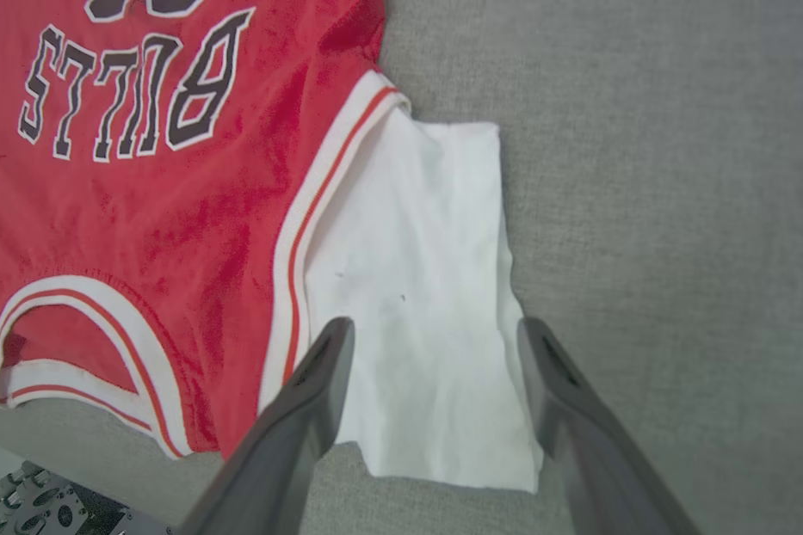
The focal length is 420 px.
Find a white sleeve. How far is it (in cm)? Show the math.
Location: (410, 255)
Opposite edges: (388, 115), (438, 481)
Size in pixels = √((438 − 388)² + (481 − 115)²) = 369 px
Actual size ≈ 13.8 cm
Depth = focal length × actual size / size in pixels = 420 × 13.8 / 369 = 15.7 cm
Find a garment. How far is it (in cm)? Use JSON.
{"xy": [123, 140], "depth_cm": 19.4}
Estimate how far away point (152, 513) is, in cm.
20.1
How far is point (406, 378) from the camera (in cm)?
15.2
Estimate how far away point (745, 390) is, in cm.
13.0
